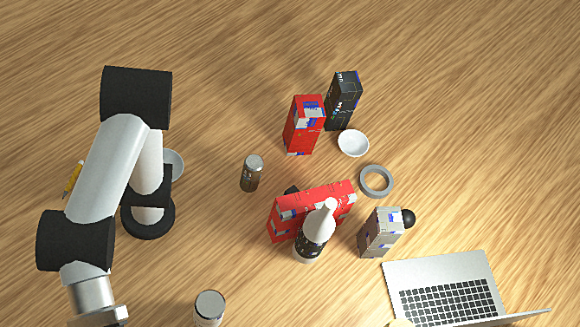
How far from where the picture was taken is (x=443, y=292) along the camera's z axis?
64.73 inches

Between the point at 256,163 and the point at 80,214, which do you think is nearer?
the point at 80,214

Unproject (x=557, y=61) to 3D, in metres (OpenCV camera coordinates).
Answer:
(0.955, -0.364, 2.178)

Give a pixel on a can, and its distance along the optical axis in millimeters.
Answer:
(251,173), 1602 millimeters

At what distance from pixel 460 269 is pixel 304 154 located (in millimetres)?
550

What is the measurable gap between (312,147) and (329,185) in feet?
0.76

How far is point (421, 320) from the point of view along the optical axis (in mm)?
1594

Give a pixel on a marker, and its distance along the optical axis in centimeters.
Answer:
[73,178], 162.0 centimeters

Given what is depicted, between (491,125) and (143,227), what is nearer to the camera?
(143,227)

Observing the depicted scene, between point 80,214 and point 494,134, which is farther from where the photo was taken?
point 494,134

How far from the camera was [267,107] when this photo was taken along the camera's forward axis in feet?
6.10

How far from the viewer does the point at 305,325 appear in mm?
1545

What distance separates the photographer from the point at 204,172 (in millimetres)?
1712

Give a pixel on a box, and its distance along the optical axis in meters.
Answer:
[303,204], 1.521 meters

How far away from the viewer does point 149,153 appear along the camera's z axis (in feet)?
4.03

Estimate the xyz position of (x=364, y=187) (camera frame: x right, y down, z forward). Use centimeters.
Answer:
(21.6, 7.0, 175.1)

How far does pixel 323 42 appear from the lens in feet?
6.65

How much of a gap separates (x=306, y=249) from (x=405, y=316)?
1.060 ft

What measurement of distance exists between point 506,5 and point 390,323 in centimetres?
139.3

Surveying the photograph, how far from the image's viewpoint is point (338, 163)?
1.80 metres
